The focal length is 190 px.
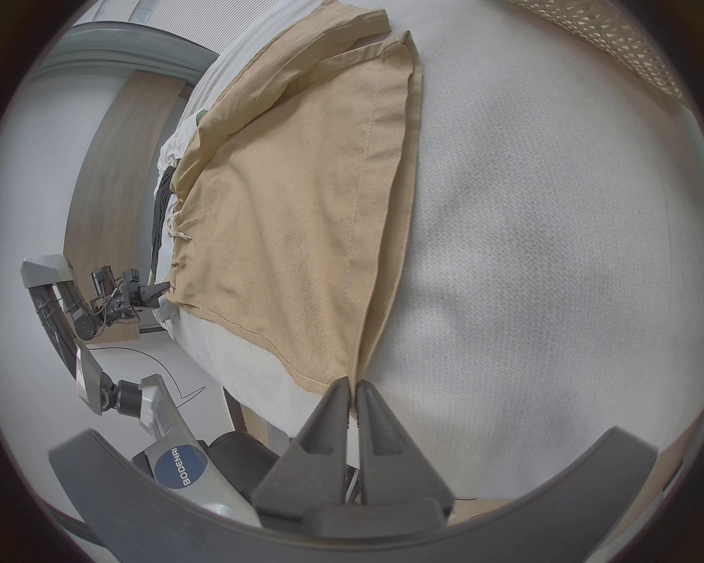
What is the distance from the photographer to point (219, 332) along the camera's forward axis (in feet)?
0.697

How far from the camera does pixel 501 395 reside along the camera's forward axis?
0.219ft

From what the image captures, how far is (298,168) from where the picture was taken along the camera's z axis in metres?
0.128

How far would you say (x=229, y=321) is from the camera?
182mm

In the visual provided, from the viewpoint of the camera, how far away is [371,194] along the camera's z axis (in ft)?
0.301

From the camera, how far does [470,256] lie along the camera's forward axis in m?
0.075

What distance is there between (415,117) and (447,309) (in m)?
0.102

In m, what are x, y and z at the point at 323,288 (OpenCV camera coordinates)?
(-0.016, 0.004, 0.113)

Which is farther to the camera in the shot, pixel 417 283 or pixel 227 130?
pixel 227 130

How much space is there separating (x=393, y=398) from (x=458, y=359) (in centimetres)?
4.4

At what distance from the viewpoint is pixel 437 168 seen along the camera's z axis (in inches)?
3.06

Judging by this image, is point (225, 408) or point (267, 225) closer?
point (267, 225)

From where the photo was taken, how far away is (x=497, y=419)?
0.067m

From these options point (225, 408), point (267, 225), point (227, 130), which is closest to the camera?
point (267, 225)

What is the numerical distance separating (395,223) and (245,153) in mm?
186

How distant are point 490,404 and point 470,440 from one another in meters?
0.026

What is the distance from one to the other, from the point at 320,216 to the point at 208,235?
0.185 metres

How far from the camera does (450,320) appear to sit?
0.265 ft

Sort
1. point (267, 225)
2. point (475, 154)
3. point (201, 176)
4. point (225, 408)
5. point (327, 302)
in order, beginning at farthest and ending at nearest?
point (225, 408) > point (201, 176) > point (267, 225) > point (327, 302) > point (475, 154)

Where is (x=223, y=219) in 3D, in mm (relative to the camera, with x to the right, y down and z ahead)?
(-142, -70, 183)

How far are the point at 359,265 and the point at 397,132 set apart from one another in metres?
0.075

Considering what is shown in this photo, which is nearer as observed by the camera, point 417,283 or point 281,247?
point 417,283

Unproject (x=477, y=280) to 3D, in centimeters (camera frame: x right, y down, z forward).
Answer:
(5.5, -0.1, 7.4)
